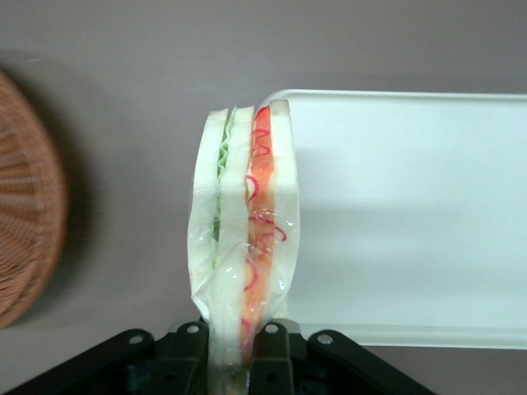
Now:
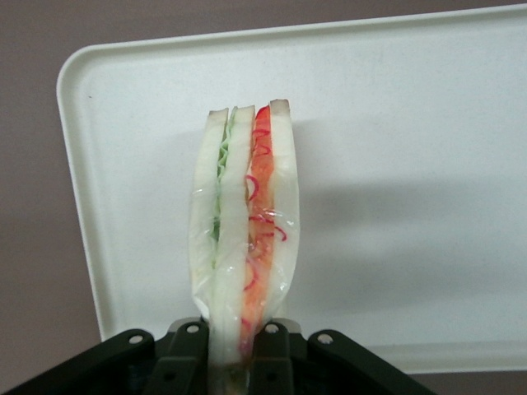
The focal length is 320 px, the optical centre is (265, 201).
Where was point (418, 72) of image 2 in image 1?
[513, 130]
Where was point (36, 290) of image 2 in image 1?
hidden
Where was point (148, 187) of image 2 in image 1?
[305, 193]
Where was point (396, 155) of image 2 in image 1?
[490, 187]
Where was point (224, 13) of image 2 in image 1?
[382, 74]
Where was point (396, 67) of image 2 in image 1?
[498, 125]
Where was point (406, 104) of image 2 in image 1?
[502, 151]
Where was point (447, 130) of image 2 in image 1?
out of view
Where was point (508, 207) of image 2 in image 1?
out of view
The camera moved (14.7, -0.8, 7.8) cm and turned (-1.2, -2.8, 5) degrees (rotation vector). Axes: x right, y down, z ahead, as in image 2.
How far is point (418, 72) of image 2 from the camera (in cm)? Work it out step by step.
Match in image 1: (513, 130)
Lens distortion: small
With the camera's turn undone = (513, 130) rotated by (1.2, 2.8, -5) degrees = (533, 97)
Disparity in x = 533 − 418 = 115 px
Pixels from centre = 533 − 265 = 268 px
Depth = (focal length × move right − pixels from centre × move ahead) ÷ disparity = (320 × 14.7 − 268 × 7.8) ÷ 115 = (4704 − 2090.4) ÷ 115 = 2613.6 ÷ 115 = 22.7 cm
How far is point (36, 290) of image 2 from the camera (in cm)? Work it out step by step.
Match in image 1: hidden, so can't triangulate
Depth by eye ≈ 27.1 cm
